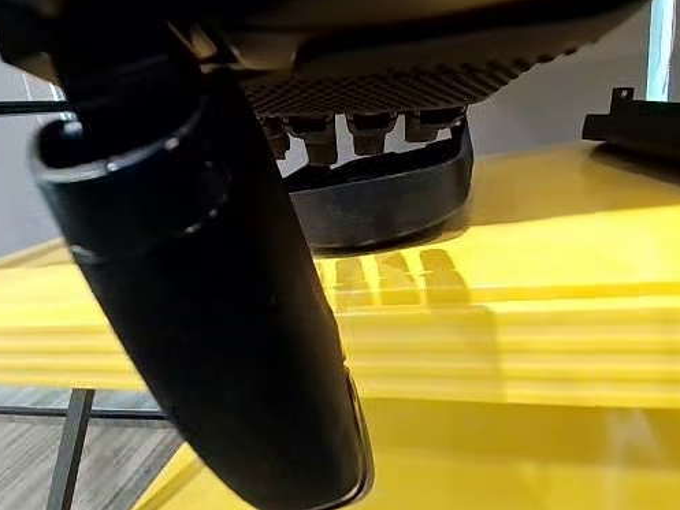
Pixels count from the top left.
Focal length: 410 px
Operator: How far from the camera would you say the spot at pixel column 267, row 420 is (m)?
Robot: Depth: 0.07 m.
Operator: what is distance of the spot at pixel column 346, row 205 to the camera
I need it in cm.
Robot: Depth: 22 cm.
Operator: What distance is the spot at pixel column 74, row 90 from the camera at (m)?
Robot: Approximately 0.05 m.
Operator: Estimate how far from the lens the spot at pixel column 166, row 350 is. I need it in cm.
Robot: About 6 cm from the camera.
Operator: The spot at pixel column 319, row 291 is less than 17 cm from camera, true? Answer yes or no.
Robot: yes
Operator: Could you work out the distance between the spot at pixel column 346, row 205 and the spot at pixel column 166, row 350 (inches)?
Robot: roughly 6 in
